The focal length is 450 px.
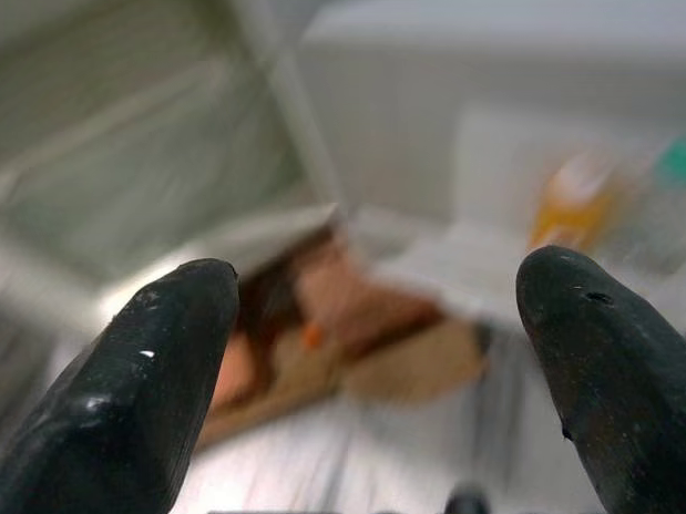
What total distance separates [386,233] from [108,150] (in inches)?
13.22

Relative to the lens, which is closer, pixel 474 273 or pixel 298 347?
pixel 474 273

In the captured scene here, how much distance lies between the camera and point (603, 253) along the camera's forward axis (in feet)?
1.279

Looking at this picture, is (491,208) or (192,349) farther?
(491,208)

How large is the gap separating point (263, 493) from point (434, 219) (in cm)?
56.5

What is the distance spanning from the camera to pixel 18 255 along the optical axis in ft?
1.828

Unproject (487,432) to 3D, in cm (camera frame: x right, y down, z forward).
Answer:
(22.6, 27.7, 70.3)

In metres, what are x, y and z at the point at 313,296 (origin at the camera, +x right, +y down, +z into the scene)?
(-0.046, 0.060, 0.690)

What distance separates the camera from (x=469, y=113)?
1.206ft

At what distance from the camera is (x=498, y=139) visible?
37.6 cm

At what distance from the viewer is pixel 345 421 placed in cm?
78.5

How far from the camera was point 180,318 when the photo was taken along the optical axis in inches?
2.78

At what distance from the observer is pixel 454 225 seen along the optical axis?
1.624ft

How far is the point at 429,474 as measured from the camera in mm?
697

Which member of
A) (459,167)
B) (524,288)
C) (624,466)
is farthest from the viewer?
(459,167)

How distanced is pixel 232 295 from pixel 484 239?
1.359ft

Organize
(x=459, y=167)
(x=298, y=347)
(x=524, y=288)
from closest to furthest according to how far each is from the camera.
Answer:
(x=524, y=288) → (x=459, y=167) → (x=298, y=347)

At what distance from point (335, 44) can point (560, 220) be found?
23.7 centimetres

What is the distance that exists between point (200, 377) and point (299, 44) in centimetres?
28.1

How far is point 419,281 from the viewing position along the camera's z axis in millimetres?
509

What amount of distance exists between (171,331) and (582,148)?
0.347 metres

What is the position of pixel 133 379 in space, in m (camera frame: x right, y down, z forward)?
(-0.027, 0.016, 0.059)

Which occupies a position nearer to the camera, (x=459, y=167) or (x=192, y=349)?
(x=192, y=349)
